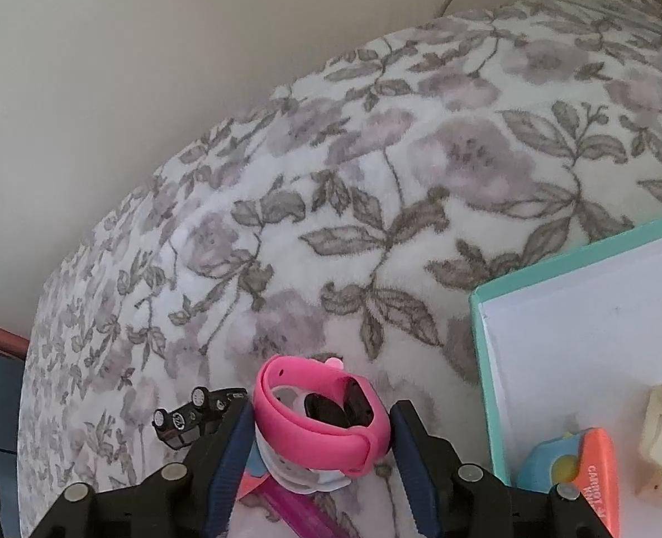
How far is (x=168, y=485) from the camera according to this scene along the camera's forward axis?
0.06 meters

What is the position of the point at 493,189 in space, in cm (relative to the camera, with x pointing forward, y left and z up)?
(17.5, -9.0, 4.7)

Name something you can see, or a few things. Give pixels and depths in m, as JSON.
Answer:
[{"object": "pink wristband", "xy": [312, 439], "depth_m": 0.099}, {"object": "toy car", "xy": [189, 417], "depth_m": 0.176}, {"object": "teal-rimmed white box", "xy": [480, 325], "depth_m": 0.123}, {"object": "magenta stick", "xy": [323, 537], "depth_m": 0.130}]

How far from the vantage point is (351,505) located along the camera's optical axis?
140 mm

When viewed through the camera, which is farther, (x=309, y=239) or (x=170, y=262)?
(x=170, y=262)

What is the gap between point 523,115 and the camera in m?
0.18

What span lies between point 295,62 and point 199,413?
1.231ft

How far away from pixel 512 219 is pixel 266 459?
18.1 centimetres

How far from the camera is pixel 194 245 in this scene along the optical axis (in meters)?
0.29

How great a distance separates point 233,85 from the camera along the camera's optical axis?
37.2 centimetres

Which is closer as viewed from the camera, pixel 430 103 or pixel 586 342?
pixel 586 342

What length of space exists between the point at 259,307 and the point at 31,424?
2.092 feet

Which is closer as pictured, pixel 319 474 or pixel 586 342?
pixel 586 342

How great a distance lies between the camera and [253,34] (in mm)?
320

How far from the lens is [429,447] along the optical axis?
7.9 cm

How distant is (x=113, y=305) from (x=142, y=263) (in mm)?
70

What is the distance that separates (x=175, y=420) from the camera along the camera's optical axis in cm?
18.2

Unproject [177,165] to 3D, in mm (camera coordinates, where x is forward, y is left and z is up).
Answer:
(400, 194, 140)
